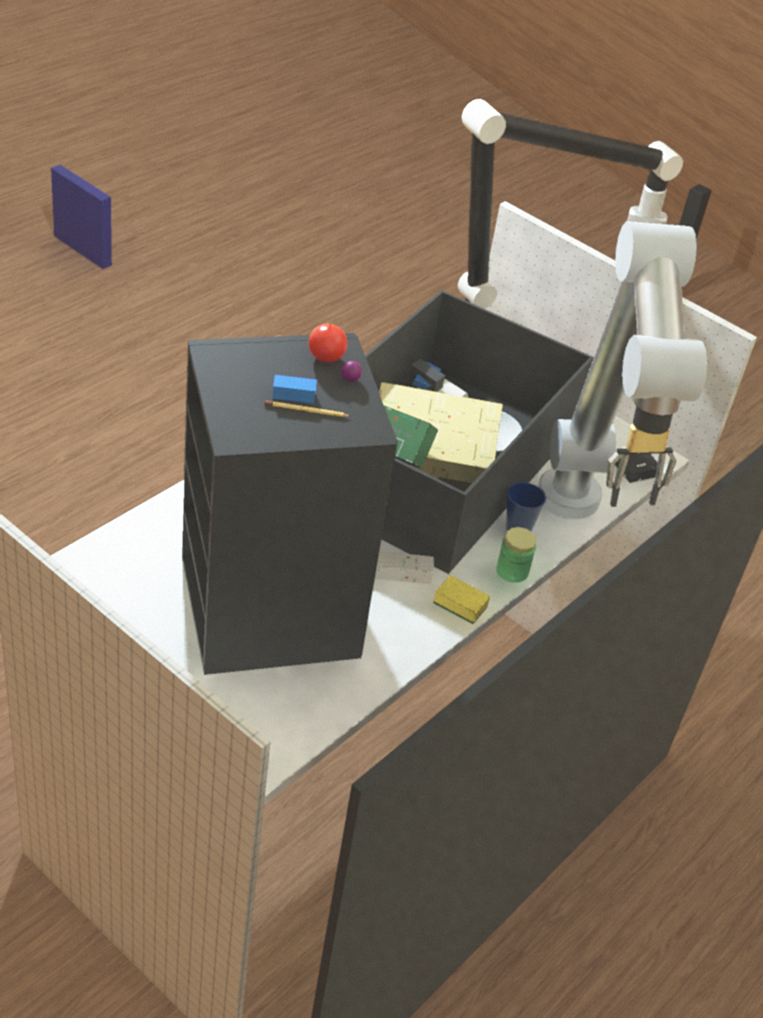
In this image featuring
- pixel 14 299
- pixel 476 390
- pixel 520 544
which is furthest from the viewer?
pixel 14 299

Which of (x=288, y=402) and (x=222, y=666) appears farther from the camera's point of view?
(x=222, y=666)

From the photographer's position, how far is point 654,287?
2441mm

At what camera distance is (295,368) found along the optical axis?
239.5 centimetres

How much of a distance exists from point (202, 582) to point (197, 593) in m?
0.161

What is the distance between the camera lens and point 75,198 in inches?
198.72

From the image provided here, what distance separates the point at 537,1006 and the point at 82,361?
104.85 inches

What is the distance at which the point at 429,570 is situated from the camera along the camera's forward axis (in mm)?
2781

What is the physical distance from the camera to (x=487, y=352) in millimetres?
3233

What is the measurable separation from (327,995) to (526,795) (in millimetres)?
590

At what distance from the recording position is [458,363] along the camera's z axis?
10.820 ft

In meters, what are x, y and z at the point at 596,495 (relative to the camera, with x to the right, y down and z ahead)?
(0.474, -0.030, 3.019)

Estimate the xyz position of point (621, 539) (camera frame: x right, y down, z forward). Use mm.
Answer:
(630, 80, 3602)

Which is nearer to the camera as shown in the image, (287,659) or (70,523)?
(287,659)

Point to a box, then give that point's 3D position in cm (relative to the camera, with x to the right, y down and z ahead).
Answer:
(640, 467), at (58.9, -9.4, 311.9)

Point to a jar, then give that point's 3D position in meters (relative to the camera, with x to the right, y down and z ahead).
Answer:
[516, 555], at (0.273, 0.094, 2.777)

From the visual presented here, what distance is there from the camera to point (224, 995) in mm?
2825

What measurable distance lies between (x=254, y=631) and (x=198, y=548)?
208mm

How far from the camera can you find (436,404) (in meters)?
3.016
